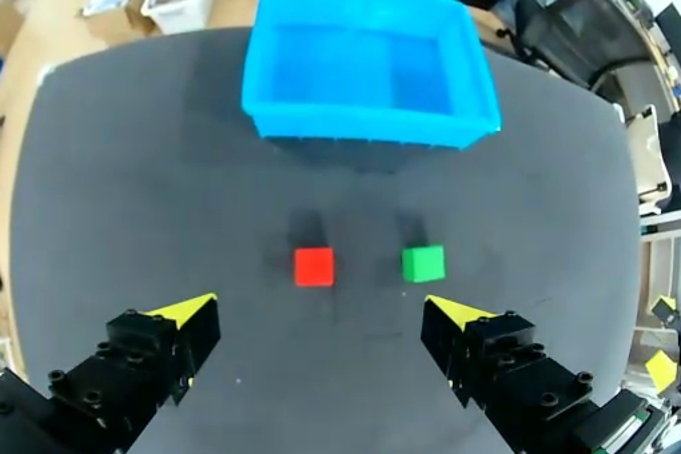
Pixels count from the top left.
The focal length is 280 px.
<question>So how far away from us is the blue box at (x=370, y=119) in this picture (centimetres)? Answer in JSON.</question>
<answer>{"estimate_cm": 22.6}</answer>
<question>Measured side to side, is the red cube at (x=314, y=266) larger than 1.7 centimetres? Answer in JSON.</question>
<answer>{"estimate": true}</answer>
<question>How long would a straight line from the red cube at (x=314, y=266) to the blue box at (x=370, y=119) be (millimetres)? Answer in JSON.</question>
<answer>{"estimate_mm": 129}</answer>
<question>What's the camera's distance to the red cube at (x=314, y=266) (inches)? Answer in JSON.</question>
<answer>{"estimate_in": 8.9}</answer>
